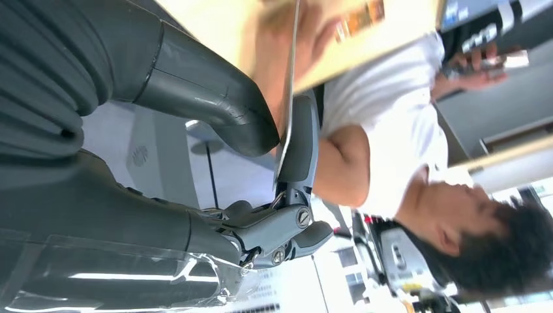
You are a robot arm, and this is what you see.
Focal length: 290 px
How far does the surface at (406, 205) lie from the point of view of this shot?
approx. 0.70 m
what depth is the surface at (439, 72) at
approx. 0.79 m
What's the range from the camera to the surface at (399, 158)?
approx. 0.70 m
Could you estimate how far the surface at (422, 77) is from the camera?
approx. 0.76 m
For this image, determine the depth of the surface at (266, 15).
approx. 0.43 m
